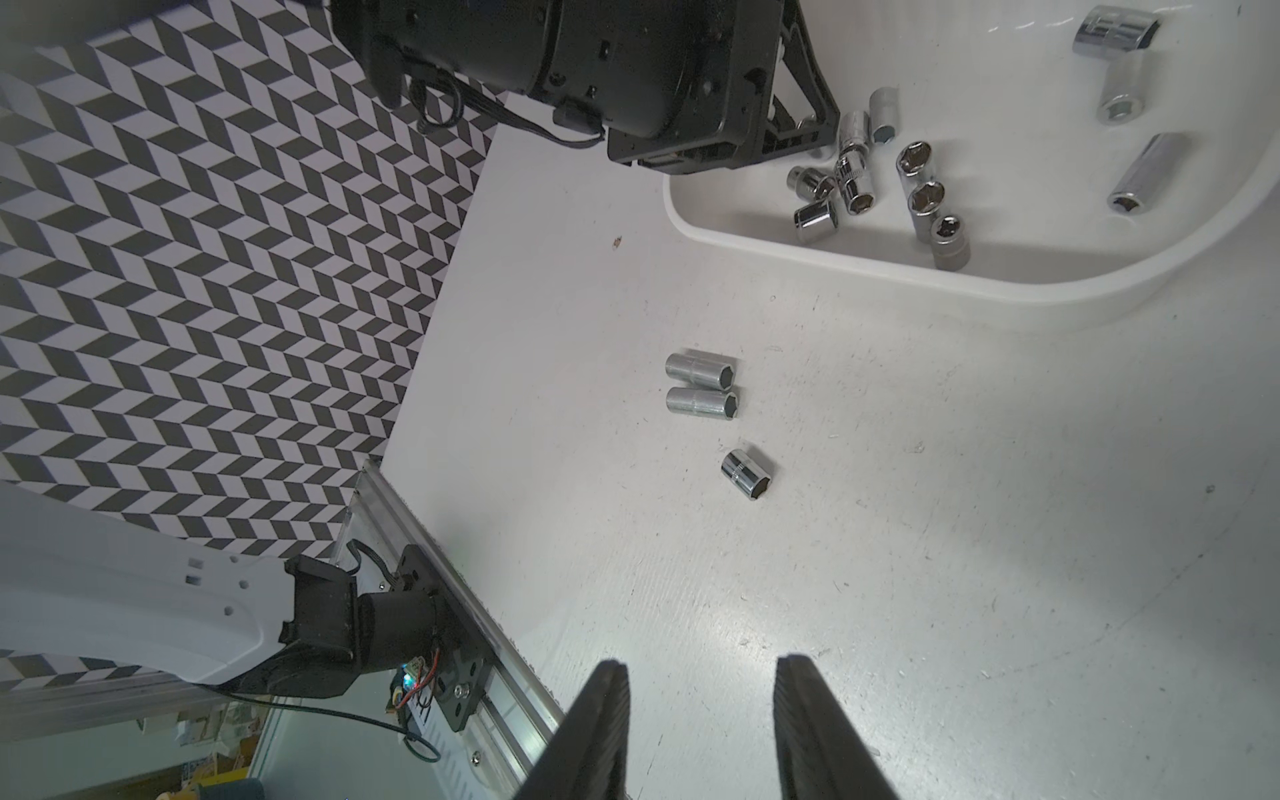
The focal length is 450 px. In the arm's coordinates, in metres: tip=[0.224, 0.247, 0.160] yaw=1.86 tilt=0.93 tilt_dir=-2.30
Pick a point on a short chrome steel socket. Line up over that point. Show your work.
Short chrome steel socket: at (1153, 168)
Where the gripper would land: (855, 609)
Error right in the picture: about 0.130 m
Error up in the picture: about 0.156 m
Picture right, in the arm's axes = (cos(yaw), sin(yaw)) = (cos(1.86), sin(1.86)) = (-0.285, 0.958)
Picture up, in the arm's axes = (-sin(yaw), cos(yaw)) = (-0.958, -0.285)
Move = error right * picture right + error up * picture up = 0.130 * (-0.285, 0.958) + 0.156 * (-0.958, -0.285) = (-0.186, 0.080) m
New position = tip + move = (0.224, 0.247) + (-0.186, 0.080) = (0.038, 0.327) m
Length of the move = sqrt((-0.186)^2 + 0.080^2) = 0.202 m
Lined up before the move (within 0.02 m)? 0.202 >= 0.02, so no
